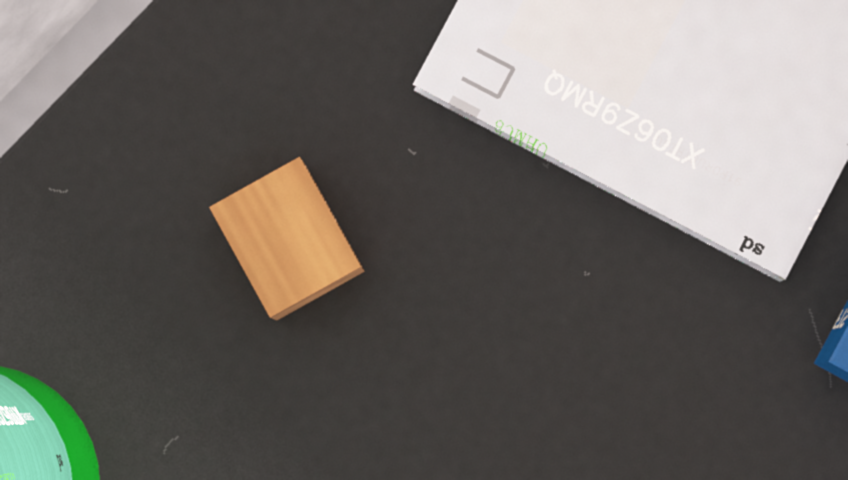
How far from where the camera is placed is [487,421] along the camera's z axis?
577 millimetres

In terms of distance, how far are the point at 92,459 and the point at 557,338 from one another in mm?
147

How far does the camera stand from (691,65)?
1.880 ft

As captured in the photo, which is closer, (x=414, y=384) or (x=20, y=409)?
(x=20, y=409)

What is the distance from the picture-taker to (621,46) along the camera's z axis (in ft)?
1.88

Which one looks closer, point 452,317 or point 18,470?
point 18,470

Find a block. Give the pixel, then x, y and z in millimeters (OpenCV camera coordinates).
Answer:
(286, 239), at (-41, 0, 563)

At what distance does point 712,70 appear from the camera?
1.879ft

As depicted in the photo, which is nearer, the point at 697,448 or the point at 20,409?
the point at 20,409

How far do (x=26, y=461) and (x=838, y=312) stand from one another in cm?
25.0

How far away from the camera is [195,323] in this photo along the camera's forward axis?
0.58 m

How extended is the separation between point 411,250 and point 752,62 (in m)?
0.12

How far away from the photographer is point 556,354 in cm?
57.8

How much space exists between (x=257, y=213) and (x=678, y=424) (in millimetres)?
144

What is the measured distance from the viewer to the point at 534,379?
57.7 cm

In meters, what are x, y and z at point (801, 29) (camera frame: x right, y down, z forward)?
(0.116, -0.064, 0.573)

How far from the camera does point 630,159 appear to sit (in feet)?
1.87

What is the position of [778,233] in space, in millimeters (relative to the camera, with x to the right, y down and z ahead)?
(108, -2, 568)
